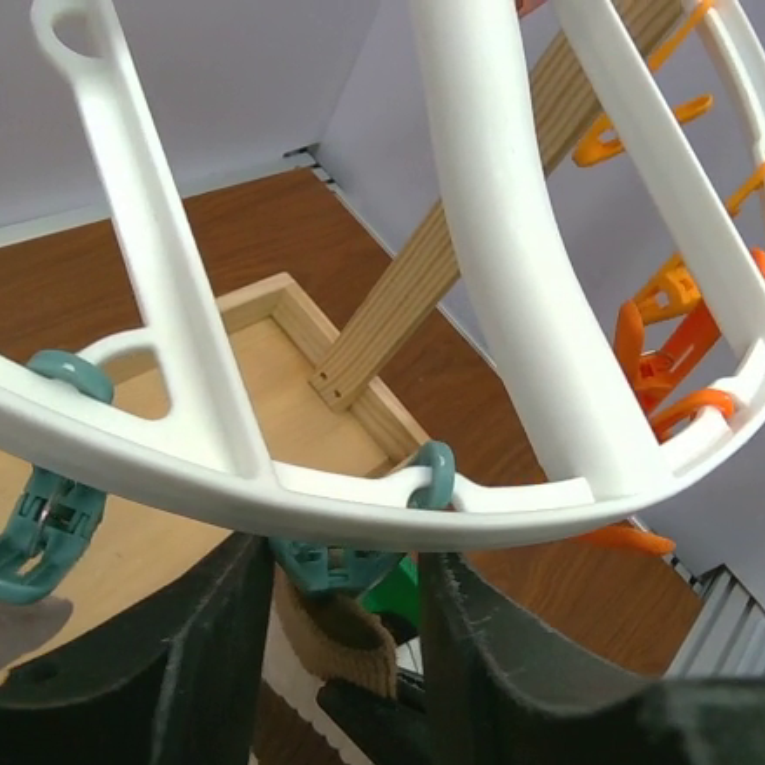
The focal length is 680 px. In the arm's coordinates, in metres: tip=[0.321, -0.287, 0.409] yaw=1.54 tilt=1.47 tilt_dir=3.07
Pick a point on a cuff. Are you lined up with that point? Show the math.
Cuff: pixel (335, 654)
Going straight down, the gripper lands at: (343, 535)
Gap right in the picture ≈ 0.010 m
Gap up in the picture ≈ -0.017 m
Picture right, in the arm's axes = (cos(yaw), sin(yaw)) = (cos(1.54), sin(1.54)) = (0.031, 1.000)
Picture up, in the arm's axes = (-sin(yaw), cos(yaw)) = (-1.000, 0.031)
Move = gap right × picture right + gap up × picture up = 0.010 × (0.031, 1.000) + (-0.017) × (-1.000, 0.031) = (0.017, 0.009) m
Goal = tip + move = (0.321, -0.287) + (0.017, 0.009) = (0.338, -0.278) m
Length of the move = √(0.017² + 0.009²) = 0.019 m
Lined up (within 0.02 m)? 0.019 < 0.02, so yes
